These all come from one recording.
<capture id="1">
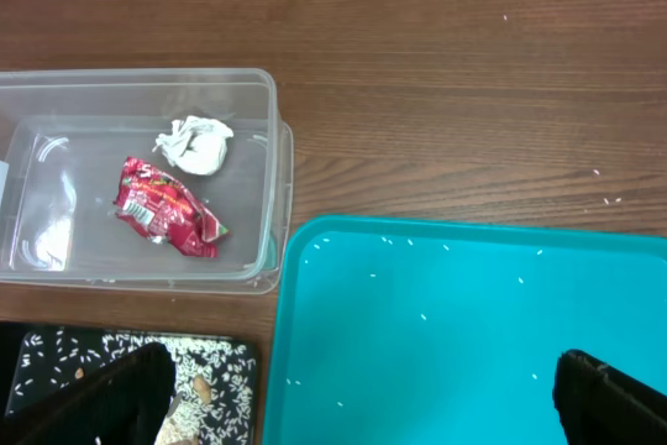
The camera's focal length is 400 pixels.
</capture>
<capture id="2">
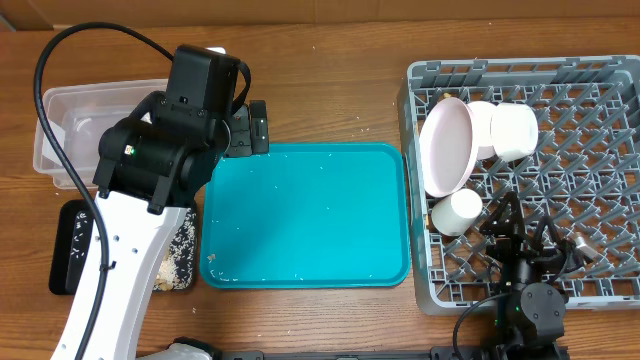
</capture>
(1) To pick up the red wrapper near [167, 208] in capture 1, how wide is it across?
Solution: About 6.4cm across.
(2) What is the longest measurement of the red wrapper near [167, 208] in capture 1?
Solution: 11.3cm end to end.
